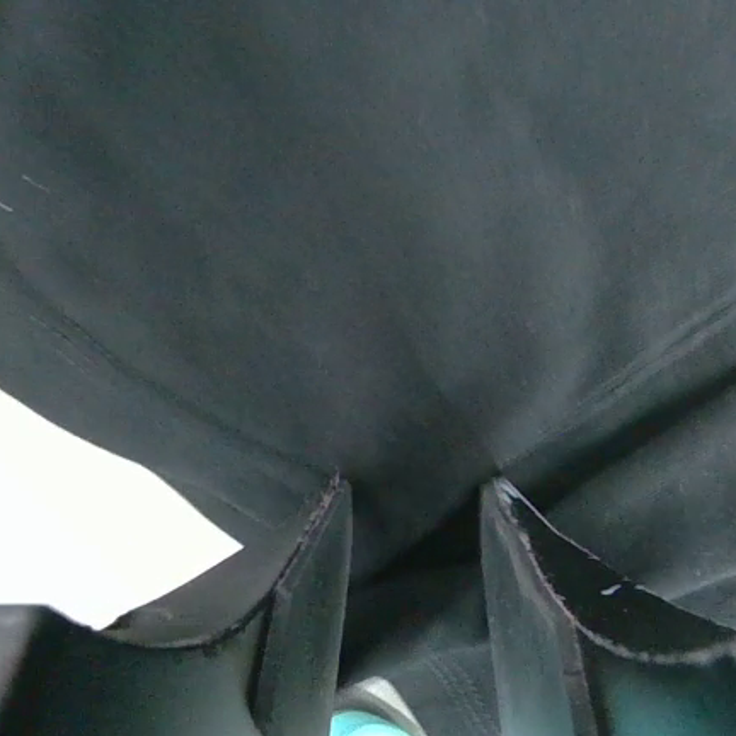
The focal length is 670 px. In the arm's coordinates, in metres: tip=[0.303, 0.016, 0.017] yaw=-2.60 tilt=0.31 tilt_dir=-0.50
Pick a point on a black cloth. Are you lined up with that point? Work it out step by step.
Black cloth: pixel (602, 251)
Where the gripper would land: (413, 495)
Gap right in the picture ≈ 0.034 m
Gap up in the picture ≈ 0.058 m
Picture right, in the arm's axes = (cos(yaw), sin(yaw)) = (cos(-2.60), sin(-2.60)) = (-0.857, -0.516)
Picture up, in the arm's axes = (-sin(yaw), cos(yaw)) = (0.516, -0.857)
Move = gap right × picture right + gap up × picture up = 0.034 × (-0.857, -0.516) + 0.058 × (0.516, -0.857) = (0.001, -0.067) m
Target = tip + move = (0.303, 0.016) + (0.001, -0.067) = (0.304, -0.051) m
Length of the move = √(0.001² + (-0.067)²) = 0.067 m
Lined up (within 0.02 m)? 0.067 ≥ 0.02, so no
